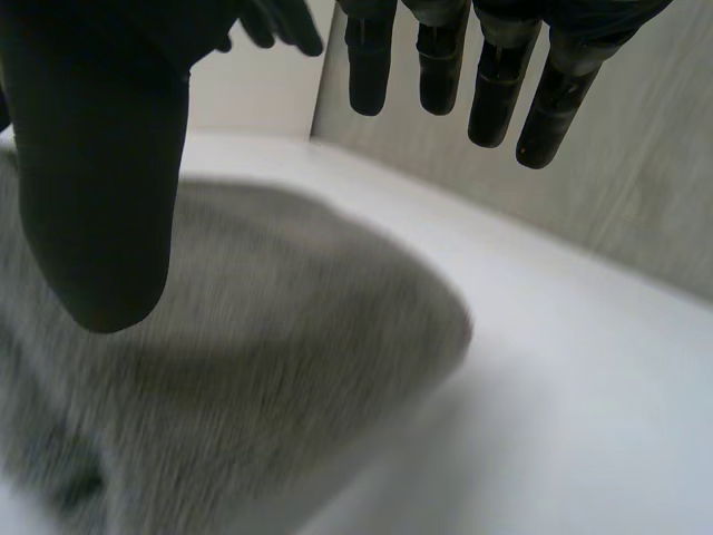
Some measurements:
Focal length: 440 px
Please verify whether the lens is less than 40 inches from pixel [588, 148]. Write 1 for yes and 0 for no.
1
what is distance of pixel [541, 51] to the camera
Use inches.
22.9 inches
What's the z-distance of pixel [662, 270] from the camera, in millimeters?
525 millimeters
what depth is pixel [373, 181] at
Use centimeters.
71.6 centimeters
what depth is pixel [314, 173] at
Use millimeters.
693 millimeters
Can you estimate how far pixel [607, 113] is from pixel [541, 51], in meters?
0.122 meters
